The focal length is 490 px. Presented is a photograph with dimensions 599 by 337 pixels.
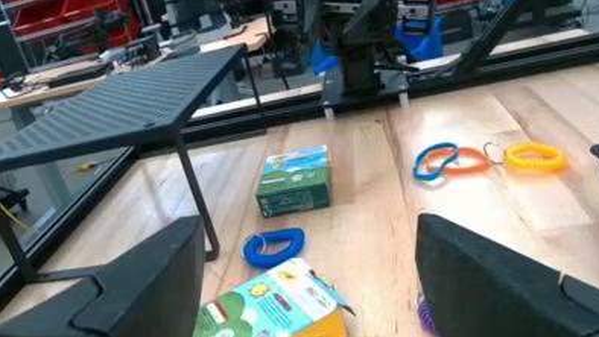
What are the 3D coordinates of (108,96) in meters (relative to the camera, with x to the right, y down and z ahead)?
(-0.226, -0.086, 0.567)

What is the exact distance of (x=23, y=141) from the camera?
1.519 feet

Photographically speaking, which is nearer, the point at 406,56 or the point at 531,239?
the point at 531,239

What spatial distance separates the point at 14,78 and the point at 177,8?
114.0cm

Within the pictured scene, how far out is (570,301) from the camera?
2.72 inches

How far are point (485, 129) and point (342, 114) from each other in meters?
0.218

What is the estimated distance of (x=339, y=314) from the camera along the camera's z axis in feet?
1.050

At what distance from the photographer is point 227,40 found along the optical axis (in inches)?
81.11

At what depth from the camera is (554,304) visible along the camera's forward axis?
68 millimetres

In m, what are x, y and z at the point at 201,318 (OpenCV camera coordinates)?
(-0.068, 0.103, 0.340)

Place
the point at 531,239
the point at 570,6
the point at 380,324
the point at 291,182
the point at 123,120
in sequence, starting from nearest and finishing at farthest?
the point at 380,324, the point at 531,239, the point at 123,120, the point at 291,182, the point at 570,6

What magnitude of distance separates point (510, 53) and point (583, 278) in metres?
0.481

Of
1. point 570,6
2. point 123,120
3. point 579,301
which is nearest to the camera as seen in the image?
point 579,301

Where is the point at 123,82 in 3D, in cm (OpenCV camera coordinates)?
(-23.0, -11.2, 62.5)

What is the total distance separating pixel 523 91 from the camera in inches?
25.28

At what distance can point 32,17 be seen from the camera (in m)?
3.848

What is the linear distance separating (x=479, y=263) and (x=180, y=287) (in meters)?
0.051

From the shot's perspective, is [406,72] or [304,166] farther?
[406,72]

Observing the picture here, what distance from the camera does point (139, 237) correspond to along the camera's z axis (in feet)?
1.746

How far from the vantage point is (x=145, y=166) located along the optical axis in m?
0.736

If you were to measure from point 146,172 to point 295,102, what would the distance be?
254mm

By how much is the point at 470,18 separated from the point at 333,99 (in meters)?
3.510
